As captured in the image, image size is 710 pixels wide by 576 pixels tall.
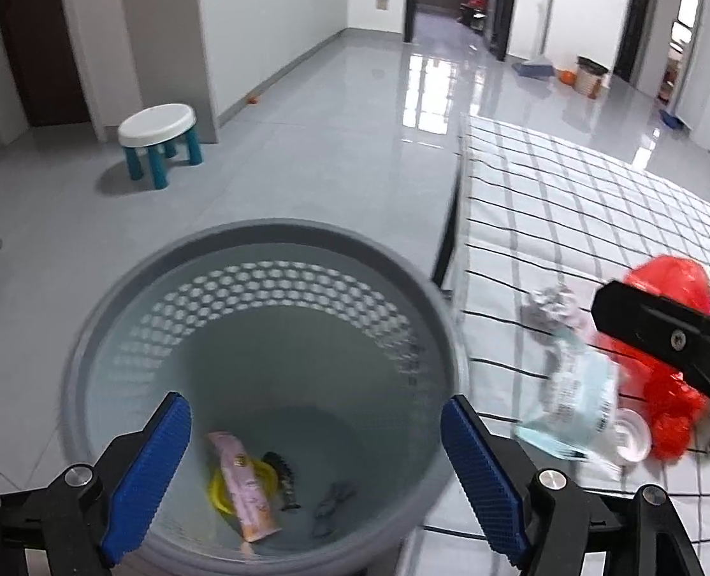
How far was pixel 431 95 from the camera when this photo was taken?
1.850 metres

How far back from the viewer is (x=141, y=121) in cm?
105.5

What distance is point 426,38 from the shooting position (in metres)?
2.862

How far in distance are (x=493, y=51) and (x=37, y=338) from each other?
347.5cm

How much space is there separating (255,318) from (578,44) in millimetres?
3276

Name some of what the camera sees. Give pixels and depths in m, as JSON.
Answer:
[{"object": "white stool", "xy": [157, 125], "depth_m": 1.033}, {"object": "pink wrapper", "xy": [246, 482], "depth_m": 0.376}, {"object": "grey perforated basket", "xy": [252, 237], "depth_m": 0.315}, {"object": "checked cloth", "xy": [571, 202], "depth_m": 0.412}]

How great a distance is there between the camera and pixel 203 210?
3.518 feet

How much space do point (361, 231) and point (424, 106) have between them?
3.380ft

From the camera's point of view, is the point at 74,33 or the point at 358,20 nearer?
the point at 74,33

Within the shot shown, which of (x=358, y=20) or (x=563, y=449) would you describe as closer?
(x=563, y=449)

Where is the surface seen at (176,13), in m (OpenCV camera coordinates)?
(-0.565, -0.928, 0.967)

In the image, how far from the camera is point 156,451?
0.082 m

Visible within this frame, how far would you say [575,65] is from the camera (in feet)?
7.814

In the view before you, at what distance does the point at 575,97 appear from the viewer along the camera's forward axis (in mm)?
2288

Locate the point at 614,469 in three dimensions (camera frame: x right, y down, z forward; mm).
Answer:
(183, 122, 205)

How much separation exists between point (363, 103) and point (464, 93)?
2.212 feet

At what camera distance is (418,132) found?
1.517 metres

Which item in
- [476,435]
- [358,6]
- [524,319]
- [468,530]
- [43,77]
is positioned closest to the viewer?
[476,435]
